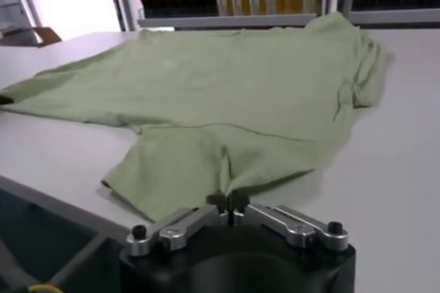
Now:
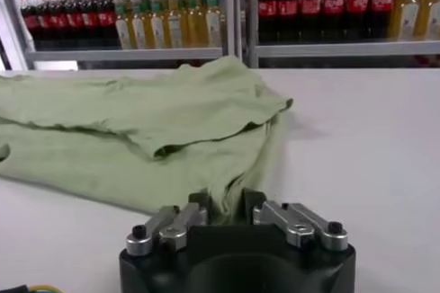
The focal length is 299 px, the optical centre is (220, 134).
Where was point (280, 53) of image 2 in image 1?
[376, 19]
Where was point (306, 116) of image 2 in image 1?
[402, 66]
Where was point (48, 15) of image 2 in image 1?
out of view
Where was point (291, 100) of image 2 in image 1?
[389, 52]
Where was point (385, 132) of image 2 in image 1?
out of view
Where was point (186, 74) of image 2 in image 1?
[291, 33]
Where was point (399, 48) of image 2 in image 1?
out of view
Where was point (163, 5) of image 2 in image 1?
out of view
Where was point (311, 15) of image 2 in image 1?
out of view
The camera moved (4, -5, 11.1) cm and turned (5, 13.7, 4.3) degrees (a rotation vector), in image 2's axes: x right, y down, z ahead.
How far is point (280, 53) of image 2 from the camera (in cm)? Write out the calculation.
Same point in image 1: (376, 19)
Lens distortion: small
Corrected for the turn = (376, 19) rotated by (-5, -13.7, -4.3) degrees = (284, 49)
Disparity in x = 284 − 280 = 4 px, too small to triangulate
Estimated depth ≈ 101.5 cm
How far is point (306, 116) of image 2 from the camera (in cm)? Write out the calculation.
Same point in image 1: (402, 66)
Lens distortion: small
Corrected for the turn = (402, 66) rotated by (-5, -13.7, -4.3) degrees = (309, 89)
Disparity in y = 89 − 116 = -27 px
Pixels from centre = 89 − 134 = -45 px
Depth = (focal length × move down − pixels from centre × move ahead) ÷ disparity = (299 × (-5) − (-45) × 11.1) ÷ (-27) = (-1495 − (-499.5)) ÷ (-27) = -995.5 ÷ (-27) = 36.9 cm
